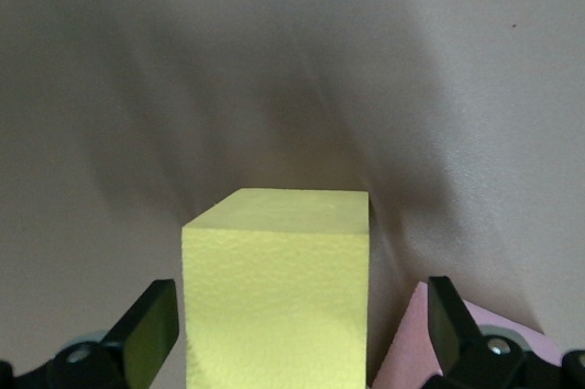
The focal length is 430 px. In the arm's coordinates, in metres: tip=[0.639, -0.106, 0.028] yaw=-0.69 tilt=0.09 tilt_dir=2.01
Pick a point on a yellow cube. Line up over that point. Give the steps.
Yellow cube: at (276, 288)
Going straight down, the gripper lands at: (303, 286)
Offset right in the picture ≈ -0.002 m
Offset up in the picture ≈ 0.018 m
Picture right, in the arm's axes = (cos(yaw), sin(yaw)) = (cos(-0.69), sin(-0.69)) = (0.771, -0.637)
Picture up, in the arm's axes = (-sin(yaw), cos(yaw)) = (0.637, 0.771)
Move = offset right × picture right + offset up × picture up = -0.002 × (0.771, -0.637) + 0.018 × (0.637, 0.771) = (0.010, 0.015) m
Goal = tip + move = (0.639, -0.106) + (0.010, 0.015) = (0.649, -0.091) m
Distance to move = √(0.010² + 0.015²) = 0.018 m
Lined up already (within 0.02 m)? 0.018 < 0.02, so yes
